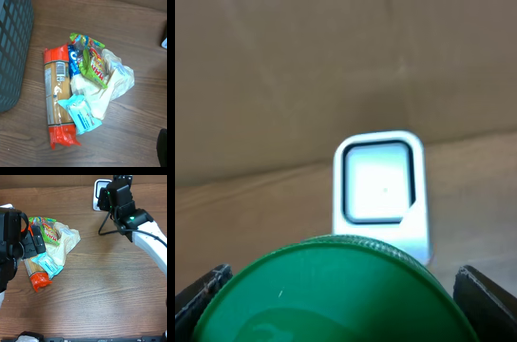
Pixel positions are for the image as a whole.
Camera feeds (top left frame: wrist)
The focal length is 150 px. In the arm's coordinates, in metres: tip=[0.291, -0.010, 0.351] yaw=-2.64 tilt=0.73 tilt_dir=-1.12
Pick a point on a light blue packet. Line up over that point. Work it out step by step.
Light blue packet: at (80, 113)
Where the gripper would land: (70, 127)
Offset right in the image ≈ 0.027 m
Offset up in the image ≈ 0.037 m
Image right, in the arm's axes = (cos(yaw), sin(yaw)) = (cos(-2.64), sin(-2.64)) = (-0.877, -0.481)
Image up, in the arm's axes = (-sin(yaw), cos(yaw)) = (0.481, -0.877)
Move = offset right × image right + offset up × image up = 0.027 × (-0.877, -0.481) + 0.037 × (0.481, -0.877) = (-0.006, -0.045) m
Goal = tip + move = (0.291, -0.010) + (-0.006, -0.045) = (0.285, -0.055) m
Length of the move = √((-0.006)² + (-0.045)²) = 0.045 m
Lined up before the move (within 0.02 m)? 0.045 ≥ 0.02, so no
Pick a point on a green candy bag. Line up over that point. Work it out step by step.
Green candy bag: at (93, 63)
Where the gripper would land: (70, 127)
Offset right in the image ≈ 0.057 m
Offset up in the image ≈ 0.166 m
Image right, in the arm's axes = (cos(yaw), sin(yaw)) = (cos(-2.64), sin(-2.64)) = (-0.877, -0.481)
Image up, in the arm's axes = (-sin(yaw), cos(yaw)) = (0.481, -0.877)
Move = offset right × image right + offset up × image up = 0.057 × (-0.877, -0.481) + 0.166 × (0.481, -0.877) = (0.030, -0.173) m
Goal = tip + move = (0.291, -0.010) + (0.030, -0.173) = (0.321, -0.183) m
Length of the move = √(0.030² + (-0.173)²) = 0.176 m
Lined up before the move (within 0.02 m)? 0.176 ≥ 0.02, so no
